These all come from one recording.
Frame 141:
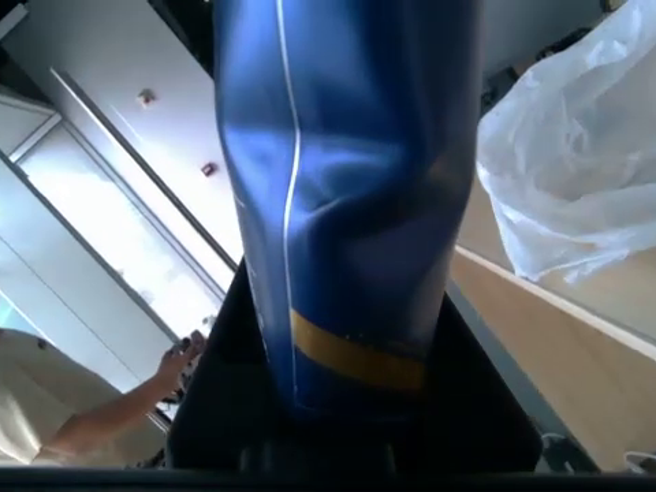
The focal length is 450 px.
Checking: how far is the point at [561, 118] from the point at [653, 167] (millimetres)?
103

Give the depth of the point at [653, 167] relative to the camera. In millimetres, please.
477

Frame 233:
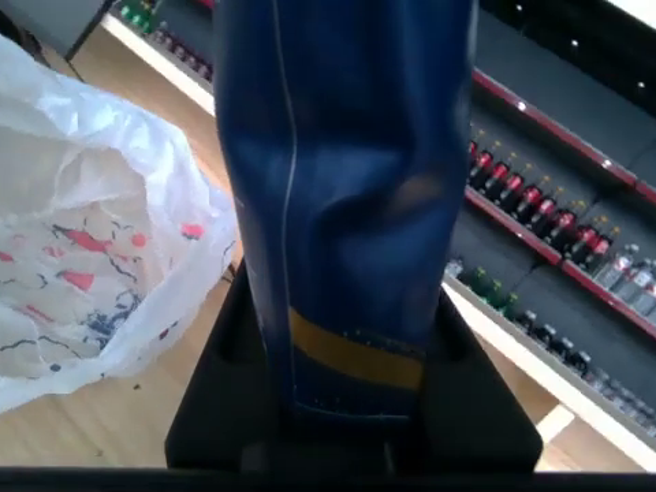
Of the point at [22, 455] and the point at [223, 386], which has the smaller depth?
point at [223, 386]

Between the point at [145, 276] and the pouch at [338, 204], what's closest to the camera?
pouch at [338, 204]

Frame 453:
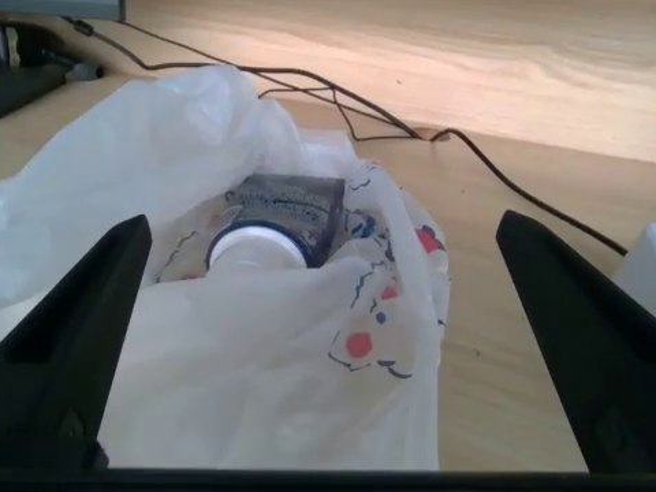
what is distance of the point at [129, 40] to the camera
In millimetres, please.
637

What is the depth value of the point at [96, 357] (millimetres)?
83

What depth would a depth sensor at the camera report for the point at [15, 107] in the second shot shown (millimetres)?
341

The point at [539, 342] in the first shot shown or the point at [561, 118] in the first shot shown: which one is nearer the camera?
point at [561, 118] in the first shot shown

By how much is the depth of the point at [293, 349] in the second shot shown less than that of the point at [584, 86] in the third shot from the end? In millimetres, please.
447

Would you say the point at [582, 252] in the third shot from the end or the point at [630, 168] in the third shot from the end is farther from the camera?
point at [630, 168] in the third shot from the end

